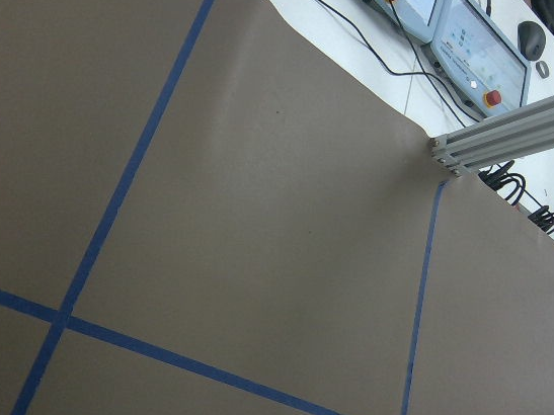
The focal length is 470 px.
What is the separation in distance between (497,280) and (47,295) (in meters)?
0.63

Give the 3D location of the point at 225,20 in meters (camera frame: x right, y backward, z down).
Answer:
(-0.056, -0.511, -0.202)

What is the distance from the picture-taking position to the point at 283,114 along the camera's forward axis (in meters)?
0.53

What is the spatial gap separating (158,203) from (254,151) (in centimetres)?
12.6

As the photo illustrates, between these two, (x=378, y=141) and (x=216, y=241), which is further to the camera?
(x=378, y=141)

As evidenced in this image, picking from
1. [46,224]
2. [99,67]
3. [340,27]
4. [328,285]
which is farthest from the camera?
[340,27]

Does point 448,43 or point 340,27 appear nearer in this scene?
point 340,27

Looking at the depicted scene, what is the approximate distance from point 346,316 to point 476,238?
28.9cm

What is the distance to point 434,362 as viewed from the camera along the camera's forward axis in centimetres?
59.9

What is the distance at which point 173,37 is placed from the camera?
0.47 m

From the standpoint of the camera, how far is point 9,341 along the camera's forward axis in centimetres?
33.6

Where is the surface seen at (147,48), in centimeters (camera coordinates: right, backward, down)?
(-12.4, -45.0, -15.3)

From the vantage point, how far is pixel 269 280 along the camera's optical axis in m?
0.48

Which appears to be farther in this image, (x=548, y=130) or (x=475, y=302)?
(x=475, y=302)

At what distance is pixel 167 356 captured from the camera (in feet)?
1.32

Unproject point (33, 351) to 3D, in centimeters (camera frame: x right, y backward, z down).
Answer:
(-18.1, -34.3, 10.8)

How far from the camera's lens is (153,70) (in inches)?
17.66

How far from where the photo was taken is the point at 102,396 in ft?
1.20

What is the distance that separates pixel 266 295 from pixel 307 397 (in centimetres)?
11.3

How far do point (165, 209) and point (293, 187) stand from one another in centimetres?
15.3

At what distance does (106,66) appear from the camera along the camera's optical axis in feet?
1.39

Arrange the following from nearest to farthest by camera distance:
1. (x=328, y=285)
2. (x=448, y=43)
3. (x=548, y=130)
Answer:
(x=328, y=285) → (x=548, y=130) → (x=448, y=43)

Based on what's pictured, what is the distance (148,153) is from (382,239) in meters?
0.31
